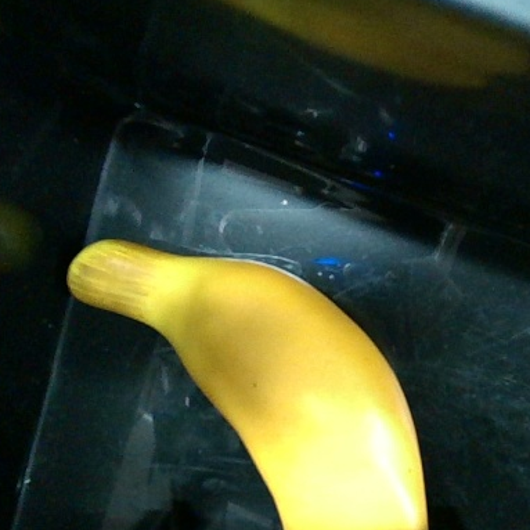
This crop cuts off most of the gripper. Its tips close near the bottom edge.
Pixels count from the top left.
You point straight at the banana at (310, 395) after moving 0cm right and 5cm up.
